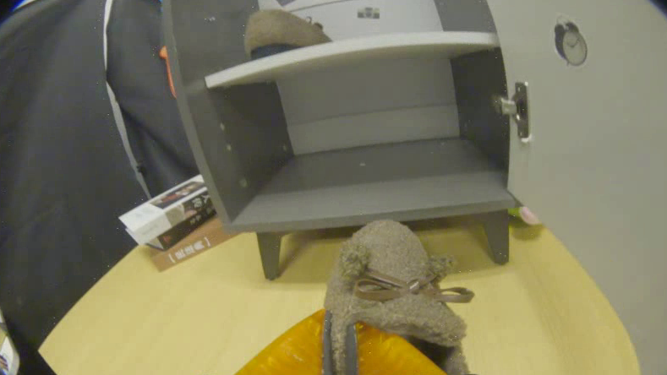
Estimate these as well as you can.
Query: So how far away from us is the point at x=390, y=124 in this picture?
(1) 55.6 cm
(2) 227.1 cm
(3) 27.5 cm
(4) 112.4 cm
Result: (1)
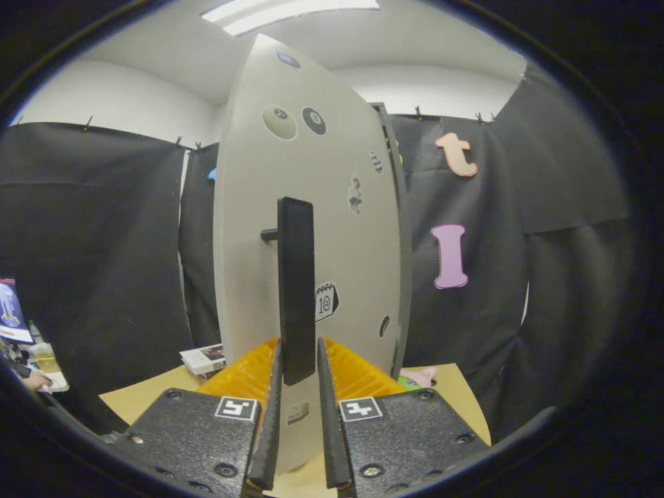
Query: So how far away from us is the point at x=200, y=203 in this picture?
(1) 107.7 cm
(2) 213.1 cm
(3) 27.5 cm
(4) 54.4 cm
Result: (1)
